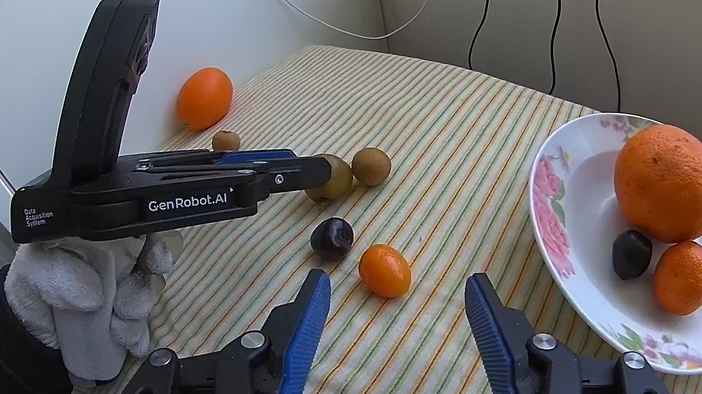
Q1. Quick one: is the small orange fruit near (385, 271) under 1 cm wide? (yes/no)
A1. No

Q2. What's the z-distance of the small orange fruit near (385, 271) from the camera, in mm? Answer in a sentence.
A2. The distance from the camera to the small orange fruit near (385, 271) is 153 mm.

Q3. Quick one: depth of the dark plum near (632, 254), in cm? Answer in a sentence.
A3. The z-distance from the camera to the dark plum near (632, 254) is 12.9 cm.

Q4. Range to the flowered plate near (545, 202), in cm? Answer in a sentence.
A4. The distance between the lens and the flowered plate near (545, 202) is 15.2 cm.

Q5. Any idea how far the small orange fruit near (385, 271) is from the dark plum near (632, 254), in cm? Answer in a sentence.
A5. The direct distance between the small orange fruit near (385, 271) and the dark plum near (632, 254) works out to 12.7 cm.

